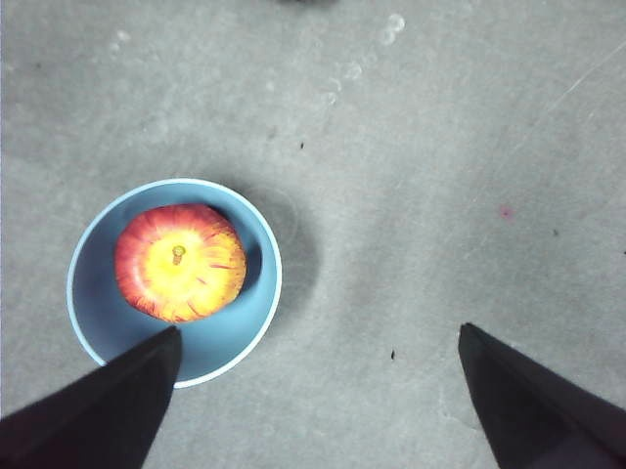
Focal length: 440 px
Q: How wide is the apple where the fingers would close on it in centimeters?
A: 7.0 cm
